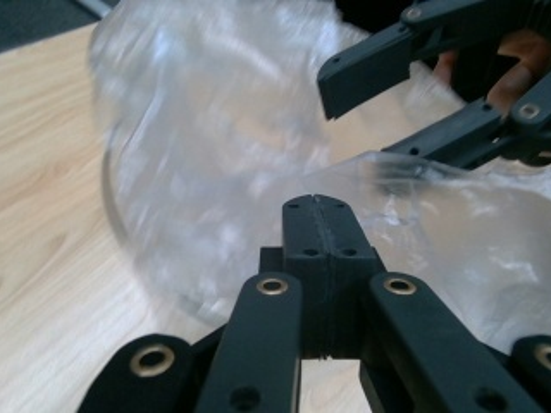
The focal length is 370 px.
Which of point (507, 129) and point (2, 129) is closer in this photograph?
point (507, 129)

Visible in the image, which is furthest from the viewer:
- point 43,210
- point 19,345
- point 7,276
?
point 43,210

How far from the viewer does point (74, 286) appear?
0.877ft

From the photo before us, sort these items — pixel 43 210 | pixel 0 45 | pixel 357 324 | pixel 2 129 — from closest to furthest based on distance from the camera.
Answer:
pixel 357 324 < pixel 43 210 < pixel 2 129 < pixel 0 45

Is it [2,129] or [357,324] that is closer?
[357,324]

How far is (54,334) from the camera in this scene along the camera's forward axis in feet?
0.807

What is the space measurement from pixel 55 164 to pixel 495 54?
33.4 cm

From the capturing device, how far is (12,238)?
0.279 m

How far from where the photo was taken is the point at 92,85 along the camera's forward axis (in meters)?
0.396

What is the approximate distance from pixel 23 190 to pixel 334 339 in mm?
320

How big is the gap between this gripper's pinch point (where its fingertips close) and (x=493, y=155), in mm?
63

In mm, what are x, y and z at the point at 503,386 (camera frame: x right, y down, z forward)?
(28, 22, 45)

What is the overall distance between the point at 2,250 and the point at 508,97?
335 millimetres

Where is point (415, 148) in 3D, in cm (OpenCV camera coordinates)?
(3.7, -1.5, 9.8)

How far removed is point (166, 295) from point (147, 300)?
0.045 feet

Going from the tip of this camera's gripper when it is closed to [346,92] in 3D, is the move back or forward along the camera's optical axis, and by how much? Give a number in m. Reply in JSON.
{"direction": "forward", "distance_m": 0.035}

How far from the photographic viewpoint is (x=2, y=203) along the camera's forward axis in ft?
0.964

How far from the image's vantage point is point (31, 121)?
0.351 meters

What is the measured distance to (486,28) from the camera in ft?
0.481

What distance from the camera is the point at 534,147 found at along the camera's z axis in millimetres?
120

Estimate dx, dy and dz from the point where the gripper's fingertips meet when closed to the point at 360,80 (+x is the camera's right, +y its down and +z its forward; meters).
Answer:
(0.023, -0.056, 0.033)

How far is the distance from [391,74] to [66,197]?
0.906 ft

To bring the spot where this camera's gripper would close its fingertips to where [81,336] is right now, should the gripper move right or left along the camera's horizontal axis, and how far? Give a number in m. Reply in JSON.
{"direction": "left", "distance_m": 0.141}

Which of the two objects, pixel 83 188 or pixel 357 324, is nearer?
pixel 357 324

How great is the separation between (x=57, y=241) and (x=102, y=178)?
69 millimetres

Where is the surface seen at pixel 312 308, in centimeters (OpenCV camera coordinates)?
(0.8, 2.1, 7.6)

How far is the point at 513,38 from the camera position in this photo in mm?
162
